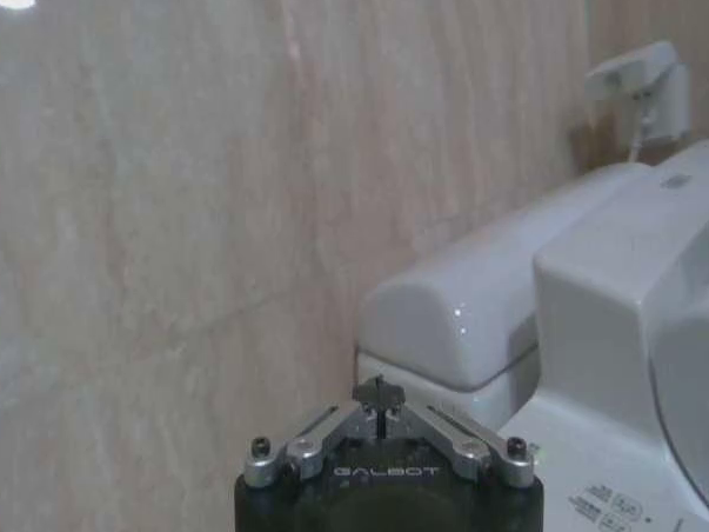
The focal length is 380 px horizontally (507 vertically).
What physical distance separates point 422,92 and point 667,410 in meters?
0.378

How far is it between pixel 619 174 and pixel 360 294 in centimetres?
33.2

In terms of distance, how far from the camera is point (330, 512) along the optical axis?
0.102 m

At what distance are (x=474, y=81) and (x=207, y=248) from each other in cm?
41.9

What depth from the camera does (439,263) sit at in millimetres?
352

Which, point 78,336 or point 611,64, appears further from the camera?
point 611,64

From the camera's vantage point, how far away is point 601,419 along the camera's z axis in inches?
9.11

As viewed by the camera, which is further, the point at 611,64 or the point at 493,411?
the point at 611,64

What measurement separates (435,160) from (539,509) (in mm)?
429

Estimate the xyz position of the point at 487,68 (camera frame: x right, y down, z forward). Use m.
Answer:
(0.199, -0.222, 0.570)

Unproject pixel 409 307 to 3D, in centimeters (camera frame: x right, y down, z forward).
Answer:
(4.7, 2.7, 32.8)

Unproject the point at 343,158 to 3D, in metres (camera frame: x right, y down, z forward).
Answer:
(-0.012, -0.088, 0.419)

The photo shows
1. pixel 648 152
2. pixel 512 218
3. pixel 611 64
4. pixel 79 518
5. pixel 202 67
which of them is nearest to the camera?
pixel 79 518

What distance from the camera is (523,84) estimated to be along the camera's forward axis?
621 mm

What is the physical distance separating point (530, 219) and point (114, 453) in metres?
0.402

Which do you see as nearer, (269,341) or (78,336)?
(78,336)

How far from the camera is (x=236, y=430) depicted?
1.086ft

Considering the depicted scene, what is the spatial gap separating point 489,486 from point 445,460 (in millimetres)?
16

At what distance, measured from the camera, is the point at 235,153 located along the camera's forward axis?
13.77 inches

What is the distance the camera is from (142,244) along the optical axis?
0.992 feet

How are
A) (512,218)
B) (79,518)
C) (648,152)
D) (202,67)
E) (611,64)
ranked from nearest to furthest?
(79,518)
(202,67)
(512,218)
(611,64)
(648,152)

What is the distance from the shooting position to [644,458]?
0.211 m

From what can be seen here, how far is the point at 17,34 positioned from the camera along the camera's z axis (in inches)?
10.52
